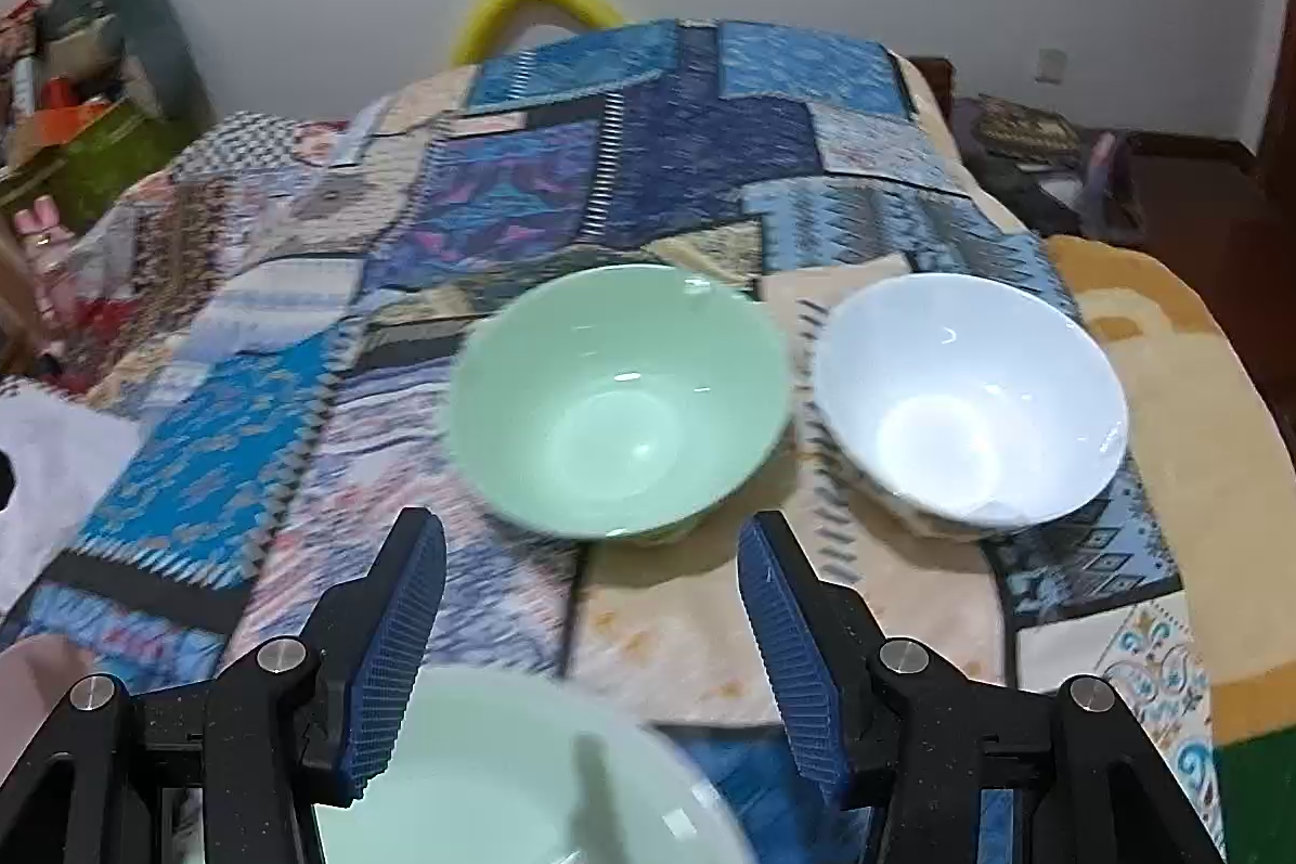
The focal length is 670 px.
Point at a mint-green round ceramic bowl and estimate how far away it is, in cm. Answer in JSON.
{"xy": [618, 395], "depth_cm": 33.1}
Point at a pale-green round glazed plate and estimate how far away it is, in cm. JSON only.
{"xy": [520, 861], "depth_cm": 17.5}
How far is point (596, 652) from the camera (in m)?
0.231
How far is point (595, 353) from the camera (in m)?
0.332
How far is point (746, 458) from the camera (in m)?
0.247
